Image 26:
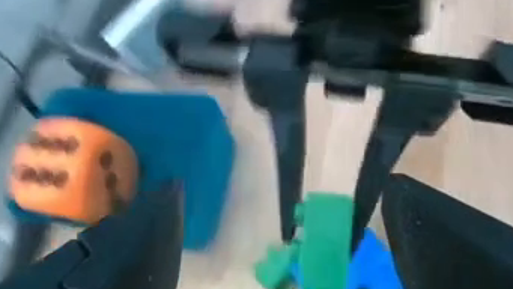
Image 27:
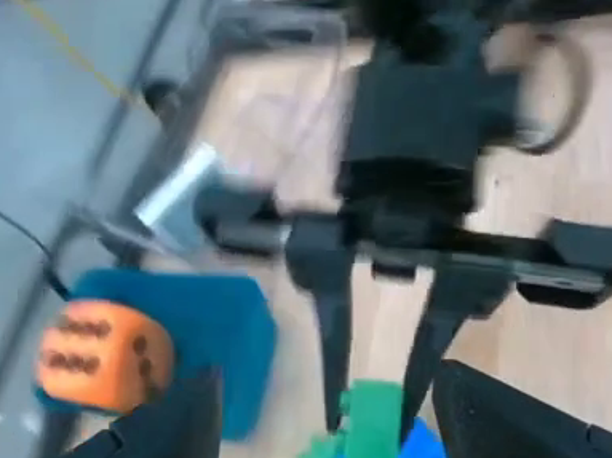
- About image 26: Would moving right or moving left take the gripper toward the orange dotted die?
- left
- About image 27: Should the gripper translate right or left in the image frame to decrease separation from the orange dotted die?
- left
